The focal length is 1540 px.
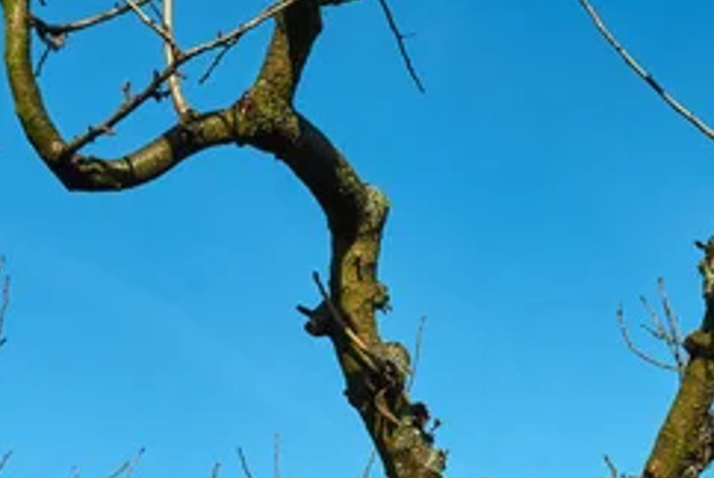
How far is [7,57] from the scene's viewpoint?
12.6ft

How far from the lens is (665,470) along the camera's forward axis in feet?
12.8

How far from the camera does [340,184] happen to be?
14.1 feet

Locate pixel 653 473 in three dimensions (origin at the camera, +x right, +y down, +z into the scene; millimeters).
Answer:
(765, 609, 3921)

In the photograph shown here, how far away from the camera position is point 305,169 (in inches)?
167

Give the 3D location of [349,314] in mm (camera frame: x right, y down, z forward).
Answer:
(-19, 209, 4296)

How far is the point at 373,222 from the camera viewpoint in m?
4.37

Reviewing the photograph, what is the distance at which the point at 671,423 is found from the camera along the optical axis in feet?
13.0

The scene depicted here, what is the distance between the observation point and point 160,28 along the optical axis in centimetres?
377

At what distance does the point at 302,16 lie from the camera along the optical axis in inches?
160

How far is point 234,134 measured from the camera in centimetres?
402

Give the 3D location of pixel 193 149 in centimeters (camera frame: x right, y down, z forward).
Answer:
(-41, -23, 399)
